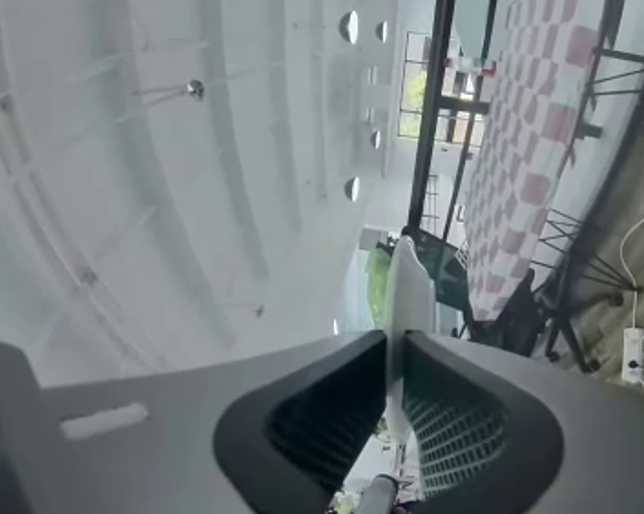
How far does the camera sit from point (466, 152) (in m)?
1.20

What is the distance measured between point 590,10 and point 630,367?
4.430 feet

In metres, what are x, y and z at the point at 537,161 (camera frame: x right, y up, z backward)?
(0.512, 0.220, -0.503)

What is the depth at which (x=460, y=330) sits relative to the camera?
5.106 feet

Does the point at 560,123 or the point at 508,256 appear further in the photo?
the point at 508,256

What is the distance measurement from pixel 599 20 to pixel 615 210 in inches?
44.87

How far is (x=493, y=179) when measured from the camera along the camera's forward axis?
848 mm

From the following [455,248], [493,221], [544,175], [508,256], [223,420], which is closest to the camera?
[223,420]

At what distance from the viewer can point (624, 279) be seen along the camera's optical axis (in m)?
0.79

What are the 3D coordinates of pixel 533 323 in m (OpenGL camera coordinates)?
(0.857, -0.323, -0.946)

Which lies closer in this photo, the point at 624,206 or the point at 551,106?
the point at 551,106

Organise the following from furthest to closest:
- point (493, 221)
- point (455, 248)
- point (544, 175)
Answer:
point (455, 248)
point (493, 221)
point (544, 175)

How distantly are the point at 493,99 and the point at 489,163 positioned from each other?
0.29 metres

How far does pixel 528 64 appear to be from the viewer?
51.0 cm

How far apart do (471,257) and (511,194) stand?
46.4 cm

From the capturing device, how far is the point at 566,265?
113.4 cm

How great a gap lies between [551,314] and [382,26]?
6.78 m

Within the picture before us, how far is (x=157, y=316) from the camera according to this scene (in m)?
3.42

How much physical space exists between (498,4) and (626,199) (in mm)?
1132

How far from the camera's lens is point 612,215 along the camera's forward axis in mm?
887

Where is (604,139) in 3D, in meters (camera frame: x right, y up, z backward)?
(1.389, 0.545, -0.825)

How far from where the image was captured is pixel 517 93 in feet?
1.98

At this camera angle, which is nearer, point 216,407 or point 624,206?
point 216,407
